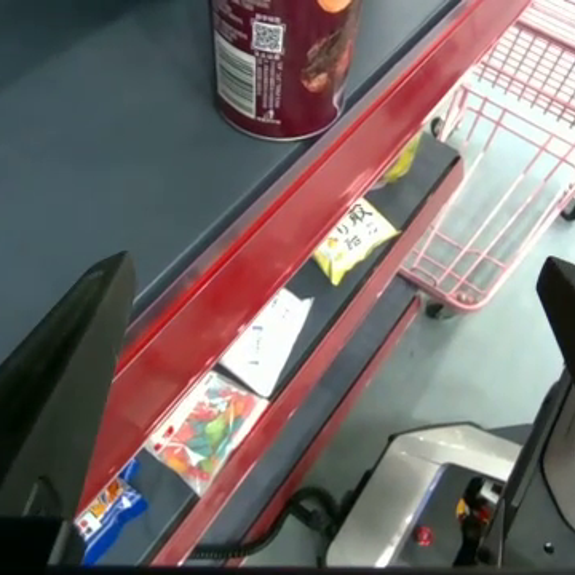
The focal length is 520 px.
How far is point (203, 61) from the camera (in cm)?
27.8
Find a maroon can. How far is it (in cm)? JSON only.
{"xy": [281, 39], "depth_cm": 21.6}
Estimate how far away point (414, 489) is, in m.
0.88
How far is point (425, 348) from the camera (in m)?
1.24
